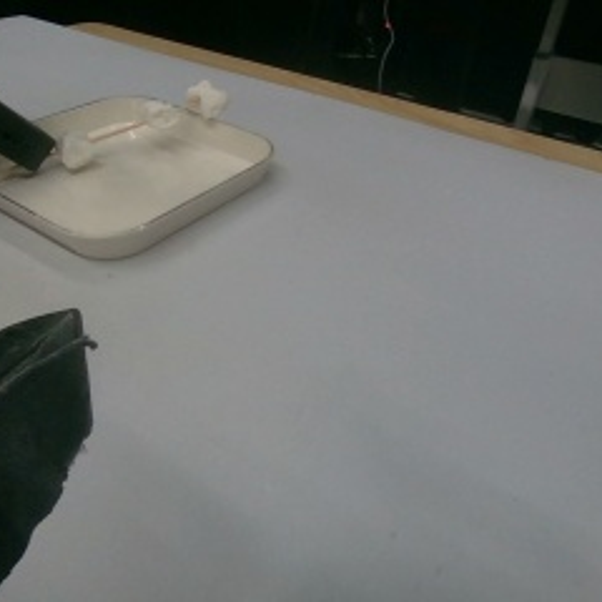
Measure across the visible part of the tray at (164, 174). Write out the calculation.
True size ≈ 15.5 cm
Edges: (6, 212), (249, 133)
Size in the image = sqrt((249 - 6)^2 + (212 - 133)^2) = 256 px
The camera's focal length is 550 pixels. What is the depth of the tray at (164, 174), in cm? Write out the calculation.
Distance from the camera = focal length * true size / size in the image = 550 * 15.5 / 256 = 33.3 cm
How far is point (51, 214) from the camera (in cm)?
29.7
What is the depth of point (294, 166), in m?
0.36
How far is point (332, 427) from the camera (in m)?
0.20
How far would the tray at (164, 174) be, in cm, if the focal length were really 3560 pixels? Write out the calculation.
Distance from the camera = focal length * true size / size in the image = 3560 * 15.5 / 256 = 215.5 cm
